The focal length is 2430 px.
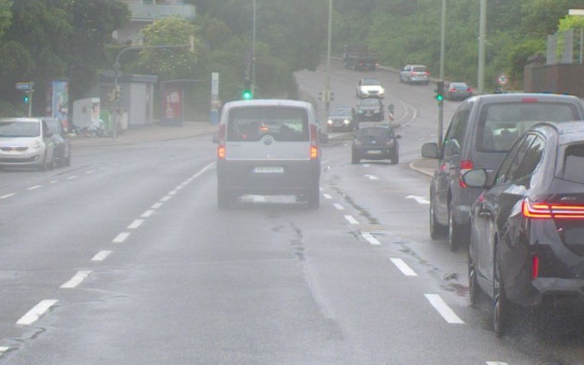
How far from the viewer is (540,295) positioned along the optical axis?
15.7m

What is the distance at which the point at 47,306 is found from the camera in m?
19.7

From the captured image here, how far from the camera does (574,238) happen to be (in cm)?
1573

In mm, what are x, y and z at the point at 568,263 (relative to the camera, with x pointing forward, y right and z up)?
(15725, 1783, -520)

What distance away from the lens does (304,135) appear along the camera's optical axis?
134 ft

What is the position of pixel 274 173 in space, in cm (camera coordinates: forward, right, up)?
(4041, -30, 14)

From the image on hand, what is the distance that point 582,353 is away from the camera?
51.7ft

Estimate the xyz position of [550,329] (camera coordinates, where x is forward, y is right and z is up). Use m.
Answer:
(15.81, 1.68, -0.94)

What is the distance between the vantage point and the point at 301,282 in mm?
22770

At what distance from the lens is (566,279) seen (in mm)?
15794

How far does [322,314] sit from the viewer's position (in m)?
19.2

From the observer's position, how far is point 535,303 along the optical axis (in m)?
15.6
